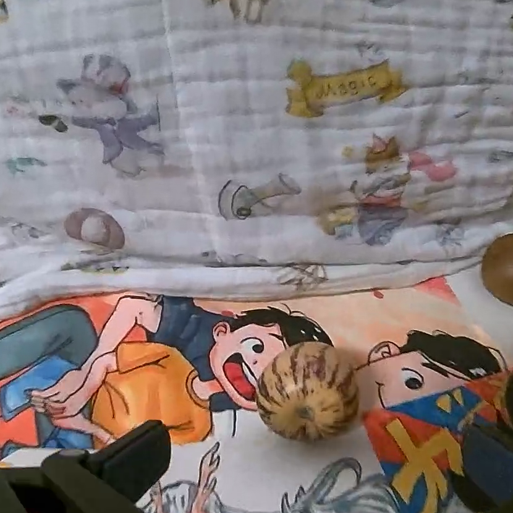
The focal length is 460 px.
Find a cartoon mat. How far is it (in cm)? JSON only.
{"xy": [78, 368], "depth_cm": 24.7}
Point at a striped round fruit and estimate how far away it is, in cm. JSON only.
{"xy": [308, 394], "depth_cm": 21.8}
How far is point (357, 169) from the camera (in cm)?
26.0
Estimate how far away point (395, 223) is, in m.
0.299
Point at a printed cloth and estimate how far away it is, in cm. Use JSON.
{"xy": [251, 71], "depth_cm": 20.5}
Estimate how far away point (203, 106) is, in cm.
21.0
